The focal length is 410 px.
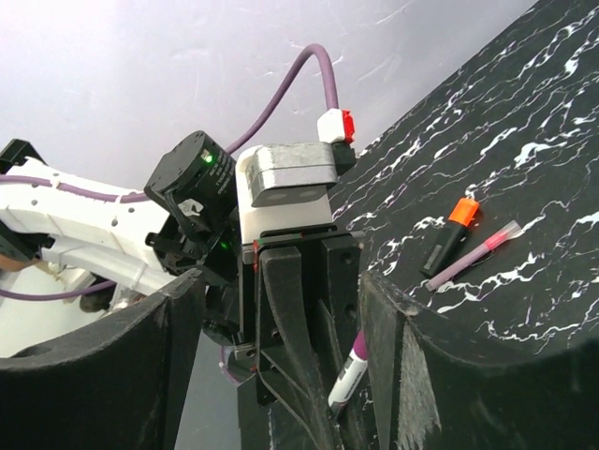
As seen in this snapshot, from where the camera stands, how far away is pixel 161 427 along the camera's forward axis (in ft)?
0.34

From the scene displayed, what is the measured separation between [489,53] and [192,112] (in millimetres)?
498

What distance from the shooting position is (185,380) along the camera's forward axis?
0.13 m

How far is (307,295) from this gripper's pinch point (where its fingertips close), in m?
0.10

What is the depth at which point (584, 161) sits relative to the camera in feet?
1.41

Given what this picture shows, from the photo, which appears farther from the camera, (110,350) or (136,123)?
(136,123)

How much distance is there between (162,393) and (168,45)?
647 millimetres

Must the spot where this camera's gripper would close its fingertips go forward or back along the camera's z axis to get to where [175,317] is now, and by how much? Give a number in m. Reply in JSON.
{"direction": "back", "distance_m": 0.034}

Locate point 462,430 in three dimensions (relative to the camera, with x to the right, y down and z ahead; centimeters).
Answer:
(2.5, 3.2, 6.2)

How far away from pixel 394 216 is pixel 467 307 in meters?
0.19

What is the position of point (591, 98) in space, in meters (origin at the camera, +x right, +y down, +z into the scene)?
(0.340, -0.146, 0.466)

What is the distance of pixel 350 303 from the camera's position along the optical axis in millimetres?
244

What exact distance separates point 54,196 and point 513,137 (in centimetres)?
53.2

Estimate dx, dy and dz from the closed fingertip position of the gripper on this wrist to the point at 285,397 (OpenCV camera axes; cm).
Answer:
(-0.2, 8.8, 10.3)

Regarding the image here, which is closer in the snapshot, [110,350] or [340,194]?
[110,350]

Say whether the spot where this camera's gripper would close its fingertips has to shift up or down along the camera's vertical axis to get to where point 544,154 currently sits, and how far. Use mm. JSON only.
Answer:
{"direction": "up", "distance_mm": 102}

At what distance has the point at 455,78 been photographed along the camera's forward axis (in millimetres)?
669

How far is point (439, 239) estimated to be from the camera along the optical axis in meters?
0.49

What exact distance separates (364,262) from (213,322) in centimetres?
22.3

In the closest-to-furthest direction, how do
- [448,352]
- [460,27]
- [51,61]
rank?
[448,352] < [51,61] < [460,27]

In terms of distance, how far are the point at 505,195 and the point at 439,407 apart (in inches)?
18.38

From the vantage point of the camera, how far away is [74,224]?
1.265 feet

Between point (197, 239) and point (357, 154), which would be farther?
point (357, 154)

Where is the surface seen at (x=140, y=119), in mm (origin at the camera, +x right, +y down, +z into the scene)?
(-272, -181, 698)

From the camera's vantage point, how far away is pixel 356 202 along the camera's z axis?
672 millimetres

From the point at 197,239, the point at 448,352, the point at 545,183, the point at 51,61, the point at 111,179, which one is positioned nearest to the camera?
the point at 448,352

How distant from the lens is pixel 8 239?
0.42 m
